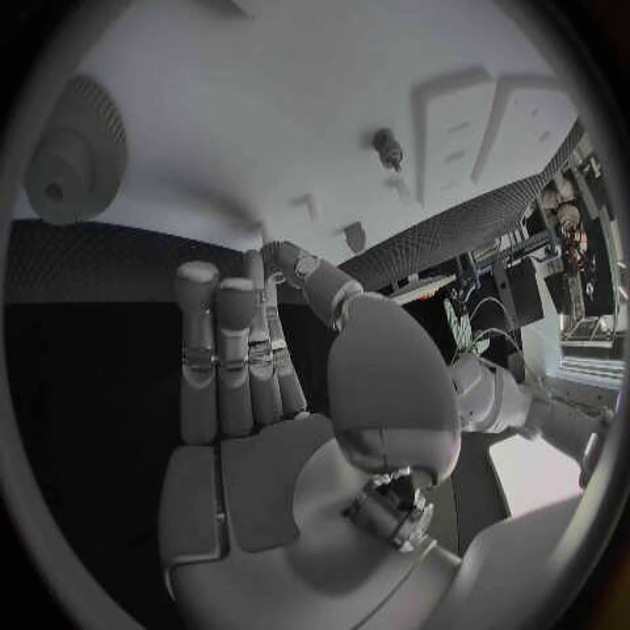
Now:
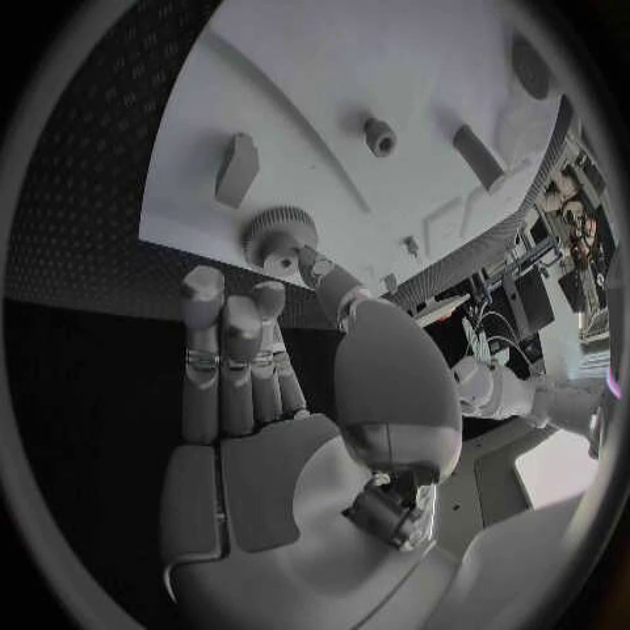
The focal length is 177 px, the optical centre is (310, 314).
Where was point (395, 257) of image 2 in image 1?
[358, 185]
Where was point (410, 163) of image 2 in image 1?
out of view
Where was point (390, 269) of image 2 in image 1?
[352, 212]
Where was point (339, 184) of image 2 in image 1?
out of view
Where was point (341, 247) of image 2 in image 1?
[209, 139]
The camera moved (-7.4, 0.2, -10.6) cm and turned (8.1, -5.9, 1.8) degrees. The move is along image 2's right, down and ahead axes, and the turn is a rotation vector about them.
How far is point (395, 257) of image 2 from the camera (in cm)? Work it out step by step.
In image 1: (358, 185)
Lens distortion: too large to triangulate
Depth ≈ 22.9 cm
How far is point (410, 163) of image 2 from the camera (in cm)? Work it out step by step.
In image 1: out of view, so can't triangulate
Depth ≈ 9.1 cm
